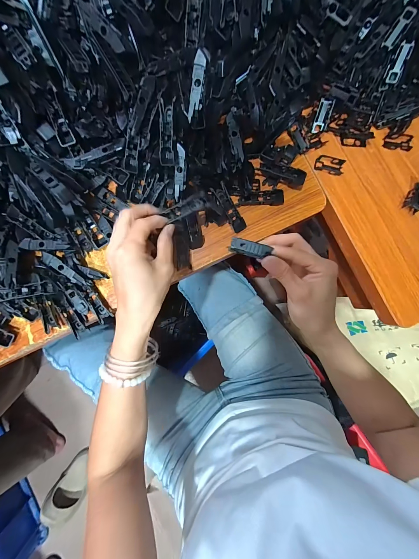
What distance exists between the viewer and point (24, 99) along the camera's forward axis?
0.892ft

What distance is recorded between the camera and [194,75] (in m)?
0.252

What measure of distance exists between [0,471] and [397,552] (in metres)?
0.909

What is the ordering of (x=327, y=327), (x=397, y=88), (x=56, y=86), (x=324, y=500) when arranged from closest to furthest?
(x=324, y=500)
(x=327, y=327)
(x=56, y=86)
(x=397, y=88)

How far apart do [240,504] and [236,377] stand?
237mm

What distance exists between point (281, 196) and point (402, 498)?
332 mm

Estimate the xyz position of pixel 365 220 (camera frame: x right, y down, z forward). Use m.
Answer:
(0.226, -0.085, 0.336)

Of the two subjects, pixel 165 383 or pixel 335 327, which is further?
pixel 165 383

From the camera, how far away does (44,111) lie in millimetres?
278

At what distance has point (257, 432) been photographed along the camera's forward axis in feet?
1.033

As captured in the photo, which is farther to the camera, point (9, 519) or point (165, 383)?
point (9, 519)

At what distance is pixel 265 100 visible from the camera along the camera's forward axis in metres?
0.312

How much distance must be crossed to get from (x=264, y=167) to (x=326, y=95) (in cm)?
12.9

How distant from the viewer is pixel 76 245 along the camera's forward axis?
312 mm

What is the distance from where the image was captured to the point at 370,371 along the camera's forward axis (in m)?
0.288

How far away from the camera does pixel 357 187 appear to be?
33.9 centimetres

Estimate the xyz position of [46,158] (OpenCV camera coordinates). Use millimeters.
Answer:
(-199, -147, 283)

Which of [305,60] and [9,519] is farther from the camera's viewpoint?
[9,519]

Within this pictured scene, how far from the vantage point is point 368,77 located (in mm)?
323

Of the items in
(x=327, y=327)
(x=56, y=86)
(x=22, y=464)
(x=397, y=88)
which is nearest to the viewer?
(x=327, y=327)

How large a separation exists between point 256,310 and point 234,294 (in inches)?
2.08

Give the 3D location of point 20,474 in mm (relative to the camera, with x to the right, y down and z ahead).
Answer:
(-555, 574, 683)

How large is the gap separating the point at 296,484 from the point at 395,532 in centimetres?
6.8
